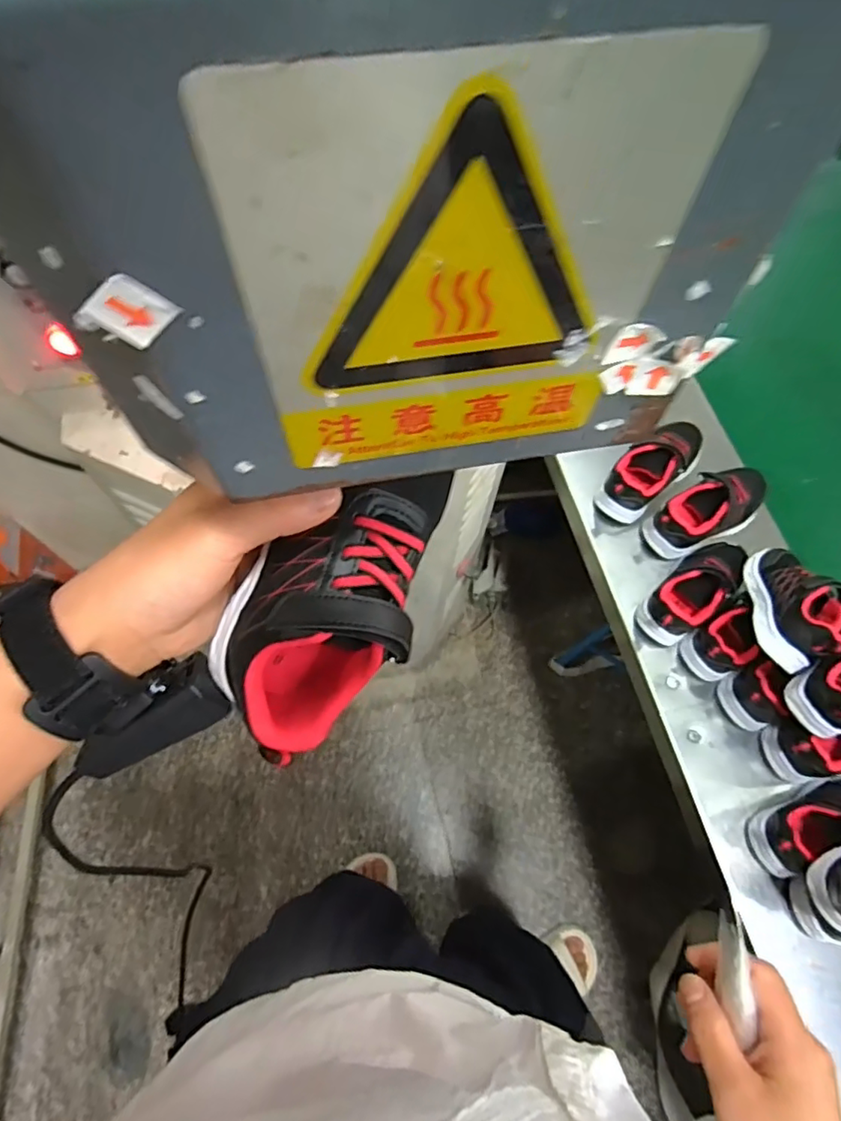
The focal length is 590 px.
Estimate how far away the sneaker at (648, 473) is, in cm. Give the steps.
Opposite edges: (601, 515), (694, 425)
Actual span across the view ≈ 16.2 cm
Span in the image = √((694 - 601)² + (515 - 425)²) = 129 px
Depth = focal length × actual span / span in the image = 590 × 16.2 / 129 = 74.1 cm
